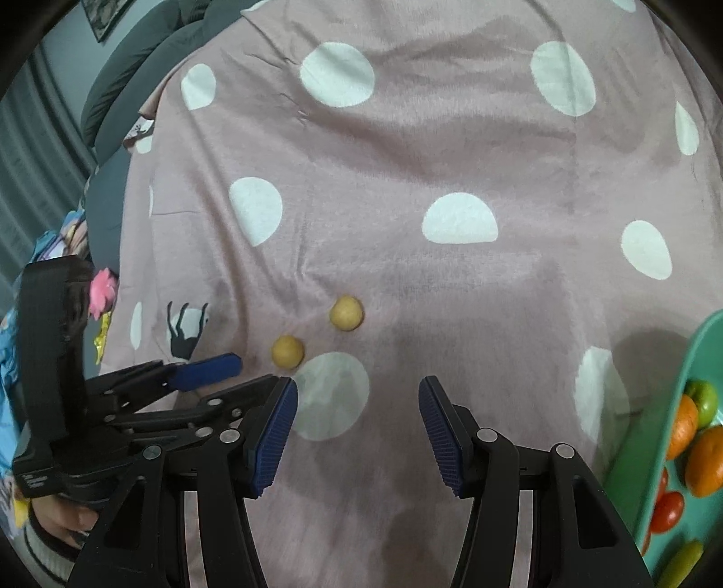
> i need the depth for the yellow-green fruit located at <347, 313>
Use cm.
Approx. 21.5 centimetres.
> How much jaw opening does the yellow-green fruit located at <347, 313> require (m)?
Approx. 0.025 metres.
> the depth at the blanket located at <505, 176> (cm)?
Approx. 20.4 centimetres.
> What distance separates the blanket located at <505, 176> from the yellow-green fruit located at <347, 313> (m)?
Approx. 0.186 metres.
